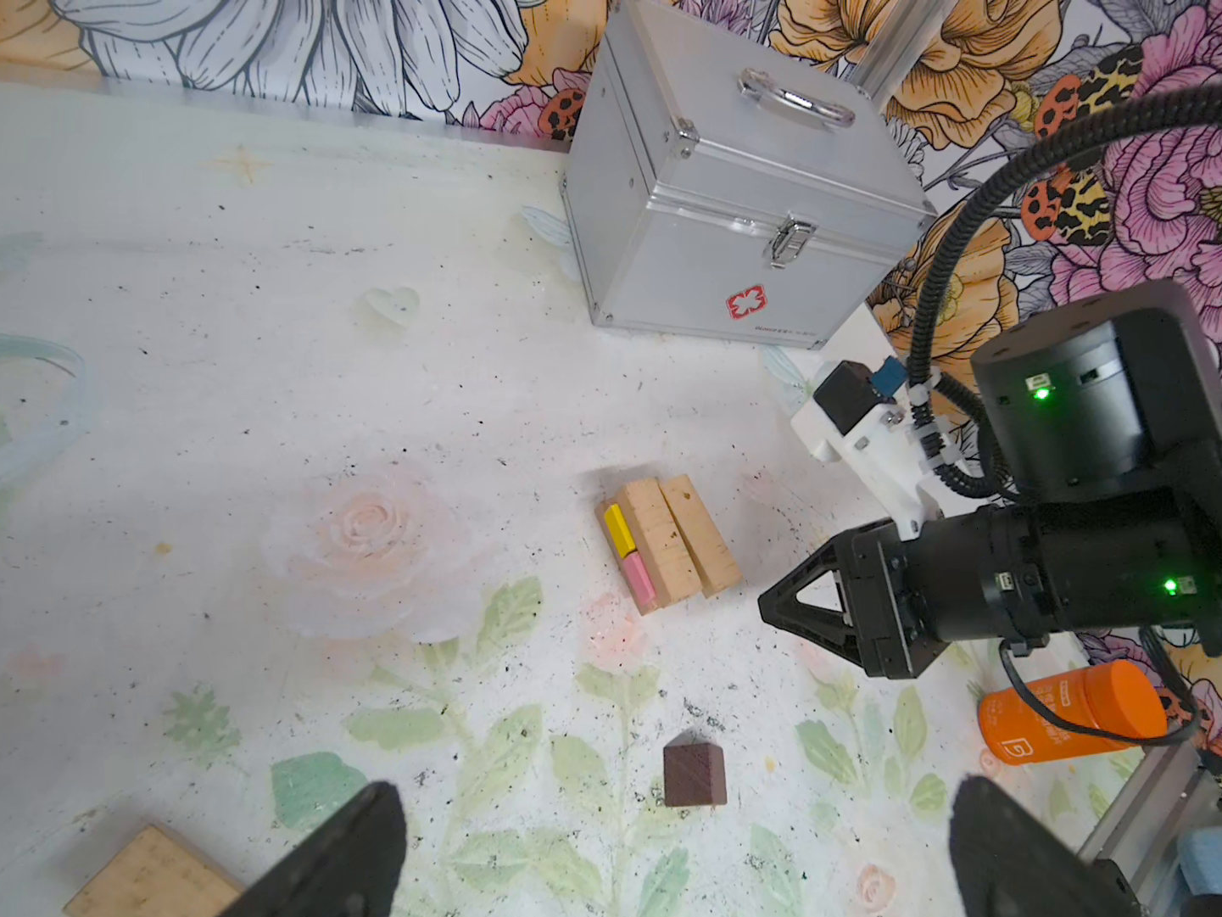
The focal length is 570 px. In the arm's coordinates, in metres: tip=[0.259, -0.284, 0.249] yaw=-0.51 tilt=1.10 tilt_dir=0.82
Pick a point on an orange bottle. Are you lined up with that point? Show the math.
Orange bottle: pixel (1106, 697)
Going straight down, the gripper lands at: (463, 871)
Gap right in the picture ~ 0.379 m
Gap up in the picture ~ 0.089 m
Picture right, in the arm's axes = (cos(yaw), sin(yaw)) = (cos(-0.51), sin(-0.51)) = (0.873, -0.488)
Picture up, in the arm's axes = (-sin(yaw), cos(yaw)) = (0.488, 0.873)
Move = gap right * picture right + gap up * picture up = 0.379 * (0.873, -0.488) + 0.089 * (0.488, 0.873) = (0.374, -0.107) m
New position = tip + move = (0.259, -0.284) + (0.374, -0.107) = (0.633, -0.391) m
Distance to move = sqrt(0.374**2 + (-0.107)**2) = 0.389 m
Lined up (within 0.02 m)? 0.389 >= 0.02, so no
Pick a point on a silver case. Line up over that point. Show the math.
Silver case: pixel (694, 171)
Going straight down, the gripper lands at: (463, 871)
Gap right in the picture ~ 0.053 m
Gap up in the picture ~ 0.355 m
Picture right, in the arm's axes = (cos(yaw), sin(yaw)) = (cos(-0.51), sin(-0.51)) = (0.873, -0.488)
Picture up, in the arm's axes = (-sin(yaw), cos(yaw)) = (0.488, 0.873)
Move = gap right * picture right + gap up * picture up = 0.053 * (0.873, -0.488) + 0.355 * (0.488, 0.873) = (0.220, 0.284) m
New position = tip + move = (0.259, -0.284) + (0.220, 0.284) = (0.479, 0.000) m
Distance to move = sqrt(0.220**2 + 0.284**2) = 0.359 m
Lined up already (within 0.02 m)? 0.359 >= 0.02, so no
